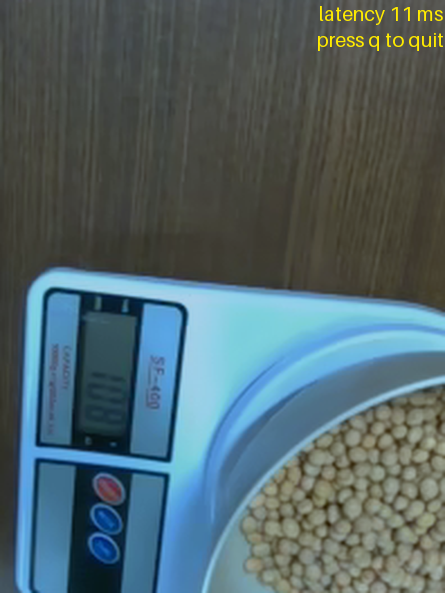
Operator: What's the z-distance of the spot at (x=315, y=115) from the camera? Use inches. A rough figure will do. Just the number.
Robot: 11
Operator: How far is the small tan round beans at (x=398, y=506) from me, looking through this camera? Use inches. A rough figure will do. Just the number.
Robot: 11
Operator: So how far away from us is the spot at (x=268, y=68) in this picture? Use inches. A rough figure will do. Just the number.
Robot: 11
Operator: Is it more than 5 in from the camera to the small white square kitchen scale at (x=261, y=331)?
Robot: yes
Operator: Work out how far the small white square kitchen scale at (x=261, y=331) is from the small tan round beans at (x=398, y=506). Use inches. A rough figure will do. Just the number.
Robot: 3
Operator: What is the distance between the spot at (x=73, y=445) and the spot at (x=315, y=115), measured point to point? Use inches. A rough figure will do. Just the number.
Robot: 6
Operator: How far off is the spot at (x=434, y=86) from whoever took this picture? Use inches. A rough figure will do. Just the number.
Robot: 11
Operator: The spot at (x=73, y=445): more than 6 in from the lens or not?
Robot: yes
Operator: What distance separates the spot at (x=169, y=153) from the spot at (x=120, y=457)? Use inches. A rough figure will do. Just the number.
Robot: 5
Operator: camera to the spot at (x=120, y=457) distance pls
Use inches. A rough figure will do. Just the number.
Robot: 12
